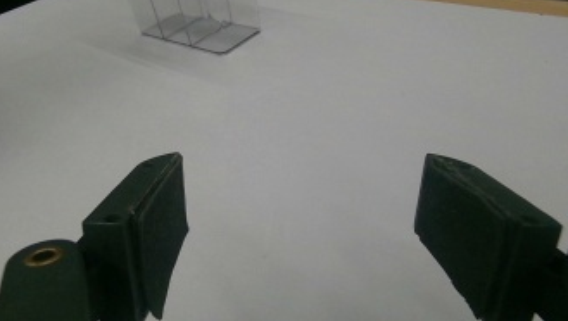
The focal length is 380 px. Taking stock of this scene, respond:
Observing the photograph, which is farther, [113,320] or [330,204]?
[330,204]

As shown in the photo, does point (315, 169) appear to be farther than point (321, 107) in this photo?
No

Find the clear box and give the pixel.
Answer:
(192, 4)

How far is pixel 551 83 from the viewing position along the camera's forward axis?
0.26 metres

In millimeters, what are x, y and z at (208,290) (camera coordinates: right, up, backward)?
(-35, -60, -169)

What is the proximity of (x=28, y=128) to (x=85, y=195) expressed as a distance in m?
0.11

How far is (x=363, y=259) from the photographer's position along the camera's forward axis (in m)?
0.17

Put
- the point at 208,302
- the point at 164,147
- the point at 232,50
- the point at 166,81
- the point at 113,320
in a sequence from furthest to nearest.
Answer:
the point at 232,50 > the point at 166,81 > the point at 164,147 > the point at 208,302 > the point at 113,320

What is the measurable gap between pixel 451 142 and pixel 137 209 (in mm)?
200

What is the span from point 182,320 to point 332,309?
0.212 ft

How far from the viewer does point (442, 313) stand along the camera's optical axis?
0.15 meters

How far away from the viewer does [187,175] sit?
0.748 ft

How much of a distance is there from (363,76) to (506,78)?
0.10 metres

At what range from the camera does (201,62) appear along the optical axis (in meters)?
0.34

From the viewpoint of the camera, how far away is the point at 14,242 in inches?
7.87

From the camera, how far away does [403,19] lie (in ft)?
1.17

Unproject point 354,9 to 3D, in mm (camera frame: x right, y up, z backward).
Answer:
(71, 153, -386)

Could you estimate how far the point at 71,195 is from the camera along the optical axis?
8.80 inches
